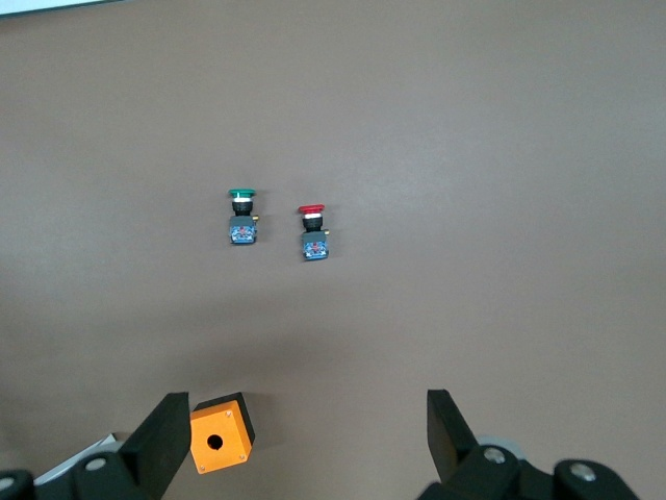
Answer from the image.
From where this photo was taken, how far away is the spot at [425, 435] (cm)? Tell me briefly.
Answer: Roughly 62.4 centimetres.
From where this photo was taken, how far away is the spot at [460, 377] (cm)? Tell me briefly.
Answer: Roughly 61.8 centimetres.
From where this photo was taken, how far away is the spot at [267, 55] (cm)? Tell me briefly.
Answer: Roughly 58.6 centimetres.
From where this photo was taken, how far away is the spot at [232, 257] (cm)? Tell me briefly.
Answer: Roughly 60.6 centimetres.
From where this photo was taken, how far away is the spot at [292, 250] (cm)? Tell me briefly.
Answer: Roughly 60.5 centimetres.
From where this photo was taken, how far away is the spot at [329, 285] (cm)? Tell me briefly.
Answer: Roughly 60.9 centimetres.
